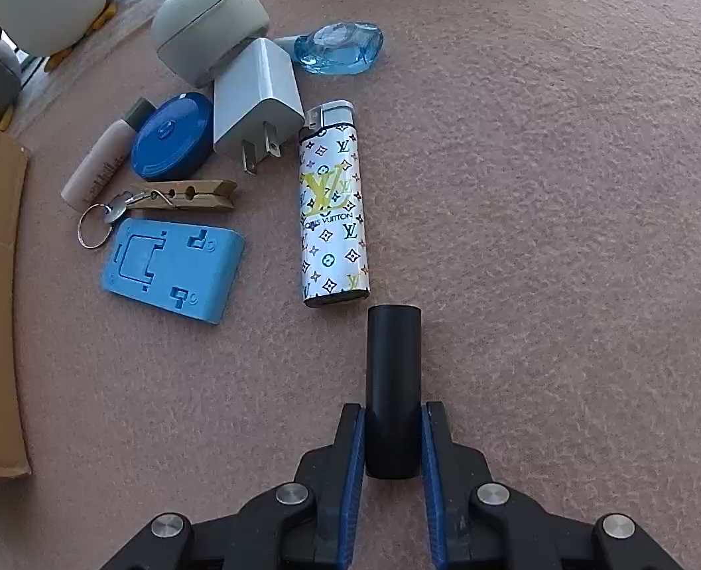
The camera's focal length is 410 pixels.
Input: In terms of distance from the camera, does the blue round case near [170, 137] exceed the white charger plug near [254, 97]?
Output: yes
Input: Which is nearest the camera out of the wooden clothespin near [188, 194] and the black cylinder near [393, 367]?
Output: the black cylinder
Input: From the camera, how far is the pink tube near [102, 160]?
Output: 18.6 cm
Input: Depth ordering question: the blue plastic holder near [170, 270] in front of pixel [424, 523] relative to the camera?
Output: no
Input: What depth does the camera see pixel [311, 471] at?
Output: 8.8 cm
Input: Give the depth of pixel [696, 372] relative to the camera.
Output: 9.8 cm
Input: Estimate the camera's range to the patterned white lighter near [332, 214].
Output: 13.8 cm
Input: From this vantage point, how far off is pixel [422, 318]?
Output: 13.1 cm
